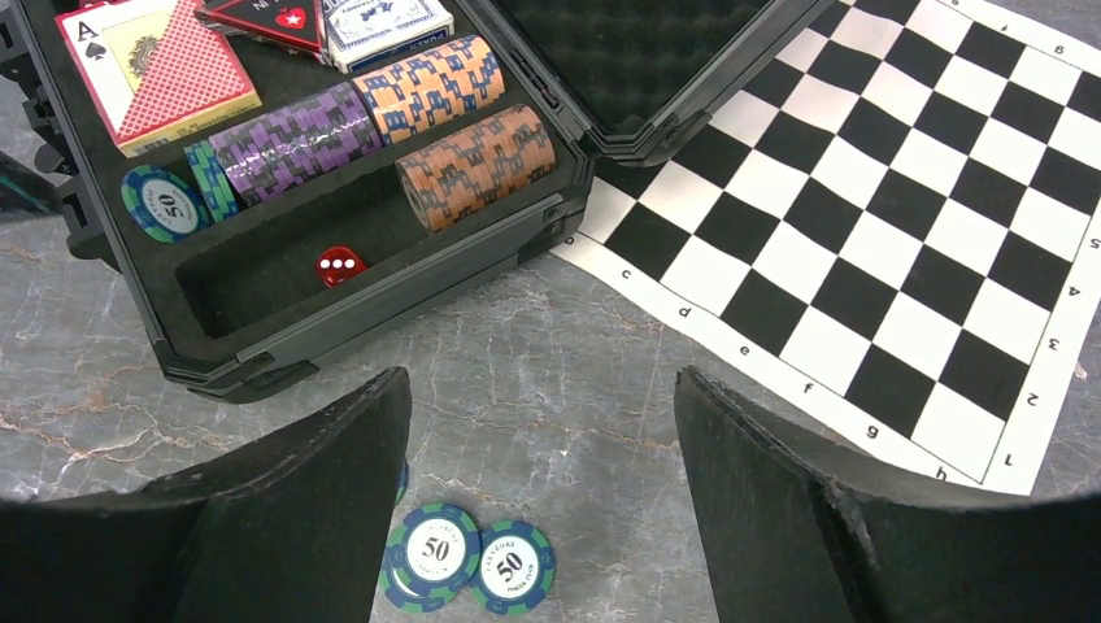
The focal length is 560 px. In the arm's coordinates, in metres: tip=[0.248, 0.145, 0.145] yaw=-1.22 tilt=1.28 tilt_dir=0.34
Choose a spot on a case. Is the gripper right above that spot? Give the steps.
Case: at (625, 70)
Going straight down, the gripper lands at: (541, 453)
Error right in the image ≈ 0.042 m
Error up in the image ≈ 0.183 m
Image right, in the arm's axes = (cos(yaw), sin(yaw)) = (cos(-1.22), sin(-1.22)) = (0.344, -0.939)
Image up, in the arm's axes = (-sin(yaw), cos(yaw)) = (0.939, 0.344)
Move = error right × image right + error up × image up = 0.042 × (0.344, -0.939) + 0.183 × (0.939, 0.344) = (0.186, 0.024) m
New position = tip + move = (0.248, 0.145) + (0.186, 0.024) = (0.434, 0.169) m
Distance to move = √(0.186² + 0.024²) = 0.188 m
Lined up (within 0.02 m)? 0.188 ≥ 0.02, so no
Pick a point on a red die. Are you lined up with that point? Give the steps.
Red die: at (338, 266)
Going straight down, the gripper lands at: (541, 453)
Error right in the image ≈ -0.091 m
Error up in the image ≈ 0.073 m
Image right, in the arm's axes = (cos(yaw), sin(yaw)) = (cos(-1.22), sin(-1.22)) = (0.344, -0.939)
Image up, in the arm's axes = (-sin(yaw), cos(yaw)) = (0.939, 0.344)
Move = error right × image right + error up × image up = -0.091 × (0.344, -0.939) + 0.073 × (0.939, 0.344) = (0.037, 0.111) m
New position = tip + move = (0.248, 0.145) + (0.037, 0.111) = (0.285, 0.256) m
Distance to move = √(0.037² + 0.111²) = 0.117 m
Lined up (within 0.02 m)? 0.117 ≥ 0.02, so no
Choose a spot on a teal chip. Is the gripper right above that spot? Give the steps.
Teal chip: at (166, 208)
Going straight down, the gripper lands at: (541, 453)
Error right in the image ≈ -0.167 m
Error up in the image ≈ 0.096 m
Image right, in the arm's axes = (cos(yaw), sin(yaw)) = (cos(-1.22), sin(-1.22)) = (0.344, -0.939)
Image up, in the arm's axes = (-sin(yaw), cos(yaw)) = (0.939, 0.344)
Move = error right × image right + error up × image up = -0.167 × (0.344, -0.939) + 0.096 × (0.939, 0.344) = (0.033, 0.190) m
New position = tip + move = (0.248, 0.145) + (0.033, 0.190) = (0.281, 0.335) m
Distance to move = √(0.033² + 0.190²) = 0.193 m
Lined up (within 0.02 m)? 0.193 ≥ 0.02, so no
